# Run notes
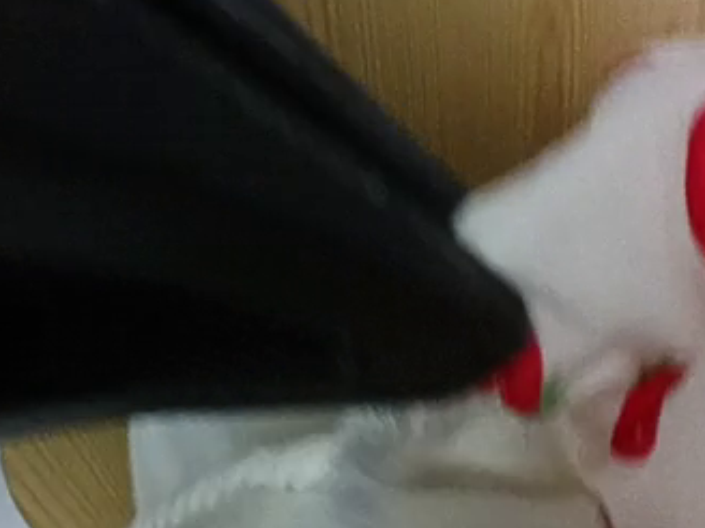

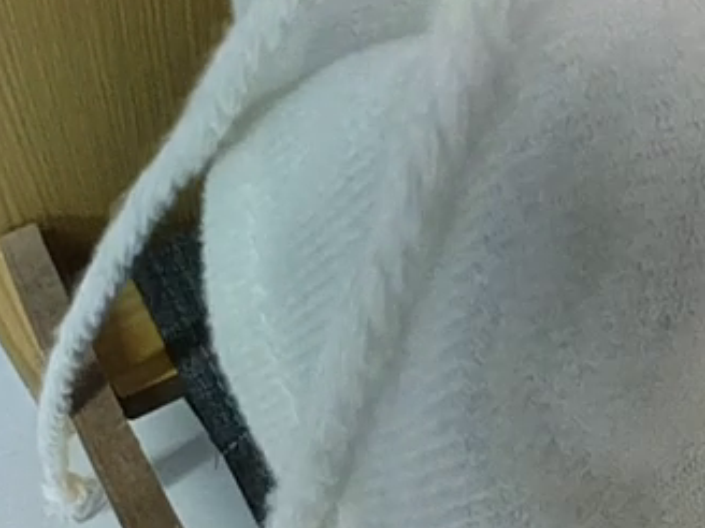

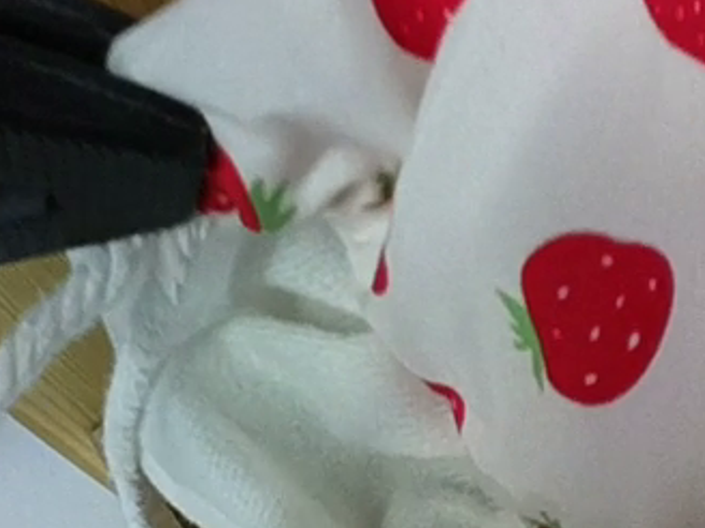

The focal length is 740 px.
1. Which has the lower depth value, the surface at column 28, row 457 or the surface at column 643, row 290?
the surface at column 643, row 290
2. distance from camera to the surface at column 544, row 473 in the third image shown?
roughly 8.2 cm
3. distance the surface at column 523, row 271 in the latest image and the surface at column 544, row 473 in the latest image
roughly 2.5 cm
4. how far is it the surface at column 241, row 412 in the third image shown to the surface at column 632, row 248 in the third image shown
roughly 6.2 cm
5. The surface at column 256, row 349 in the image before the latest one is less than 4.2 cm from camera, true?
no
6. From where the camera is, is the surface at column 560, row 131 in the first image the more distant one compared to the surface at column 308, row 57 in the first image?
yes
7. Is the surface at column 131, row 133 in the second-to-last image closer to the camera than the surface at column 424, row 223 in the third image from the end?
no
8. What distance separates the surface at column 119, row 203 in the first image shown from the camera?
roughly 4.4 cm
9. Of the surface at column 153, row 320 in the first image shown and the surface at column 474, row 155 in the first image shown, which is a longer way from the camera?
the surface at column 474, row 155 in the first image shown
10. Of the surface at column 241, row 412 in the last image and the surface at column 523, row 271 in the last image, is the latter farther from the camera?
no
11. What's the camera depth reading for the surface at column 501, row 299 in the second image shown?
roughly 5.4 cm
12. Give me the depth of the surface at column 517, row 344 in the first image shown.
roughly 7.5 cm
